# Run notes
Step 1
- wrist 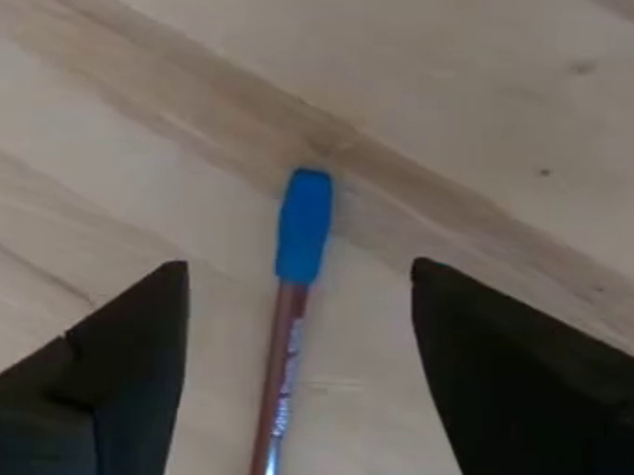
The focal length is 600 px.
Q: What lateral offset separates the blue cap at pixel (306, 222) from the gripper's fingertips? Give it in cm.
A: right 0.4cm
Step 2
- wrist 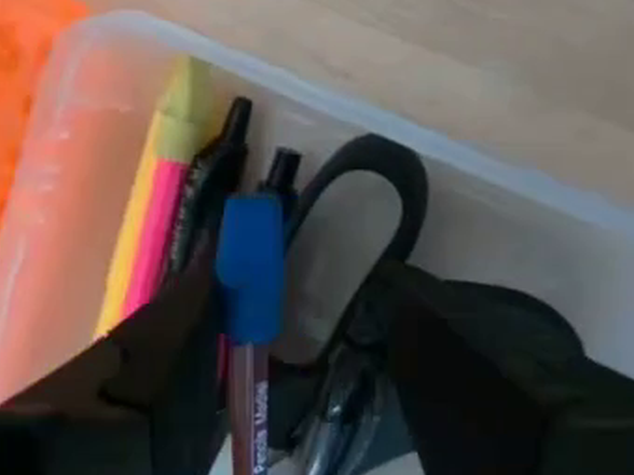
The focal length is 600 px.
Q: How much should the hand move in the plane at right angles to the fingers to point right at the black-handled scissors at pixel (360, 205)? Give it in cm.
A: right 1.6cm, up 0.2cm
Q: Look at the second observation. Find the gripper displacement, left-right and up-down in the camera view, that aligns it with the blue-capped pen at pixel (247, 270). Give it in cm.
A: left 1.0cm, up 0.9cm
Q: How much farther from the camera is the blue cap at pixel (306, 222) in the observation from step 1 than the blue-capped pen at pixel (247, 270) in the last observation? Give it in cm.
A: 3.7cm
